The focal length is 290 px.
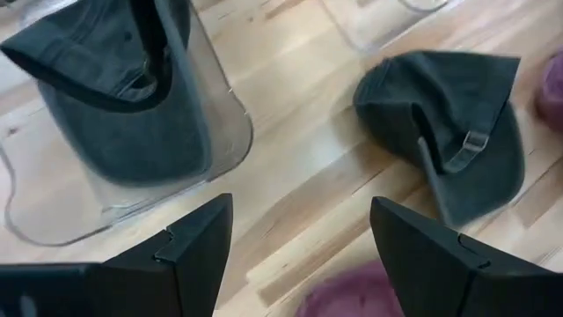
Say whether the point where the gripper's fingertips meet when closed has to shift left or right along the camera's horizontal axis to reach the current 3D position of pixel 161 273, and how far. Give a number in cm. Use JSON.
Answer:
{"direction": "left", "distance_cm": 3.4}

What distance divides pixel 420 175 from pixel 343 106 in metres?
0.124

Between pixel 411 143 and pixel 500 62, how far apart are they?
15.5 cm

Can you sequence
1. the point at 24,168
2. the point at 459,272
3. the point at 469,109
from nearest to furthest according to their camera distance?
the point at 459,272 → the point at 24,168 → the point at 469,109

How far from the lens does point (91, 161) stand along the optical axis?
0.269 metres

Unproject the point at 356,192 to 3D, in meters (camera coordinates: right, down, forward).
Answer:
(0.083, 0.035, 0.324)

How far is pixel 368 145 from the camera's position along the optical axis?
33.0cm

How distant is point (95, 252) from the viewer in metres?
0.271

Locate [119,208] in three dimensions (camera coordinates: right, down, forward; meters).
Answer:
(-0.161, 0.046, 0.277)

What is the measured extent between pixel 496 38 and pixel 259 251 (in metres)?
0.404

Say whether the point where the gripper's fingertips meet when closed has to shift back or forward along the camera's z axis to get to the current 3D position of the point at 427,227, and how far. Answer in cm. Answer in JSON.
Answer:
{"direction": "back", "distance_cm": 3.2}

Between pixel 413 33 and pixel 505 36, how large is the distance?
0.443 ft

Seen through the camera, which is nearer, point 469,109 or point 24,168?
point 24,168

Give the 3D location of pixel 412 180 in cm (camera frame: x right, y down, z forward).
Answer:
(15.2, 2.3, 33.6)

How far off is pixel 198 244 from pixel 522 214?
1.436 feet

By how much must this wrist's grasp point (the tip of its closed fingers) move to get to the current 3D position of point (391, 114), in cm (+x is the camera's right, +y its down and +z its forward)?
(9.0, -6.3, 15.4)

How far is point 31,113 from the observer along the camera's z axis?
0.265 m

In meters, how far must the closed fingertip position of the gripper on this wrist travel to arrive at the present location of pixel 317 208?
0.209

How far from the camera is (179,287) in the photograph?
2.41 inches

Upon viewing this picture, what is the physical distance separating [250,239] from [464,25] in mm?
375

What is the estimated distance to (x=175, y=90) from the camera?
283 mm

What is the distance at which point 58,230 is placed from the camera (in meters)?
0.266

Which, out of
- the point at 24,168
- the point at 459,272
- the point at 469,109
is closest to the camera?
the point at 459,272

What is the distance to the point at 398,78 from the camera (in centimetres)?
31.1

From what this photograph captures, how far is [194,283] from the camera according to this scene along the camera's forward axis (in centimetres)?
6.9
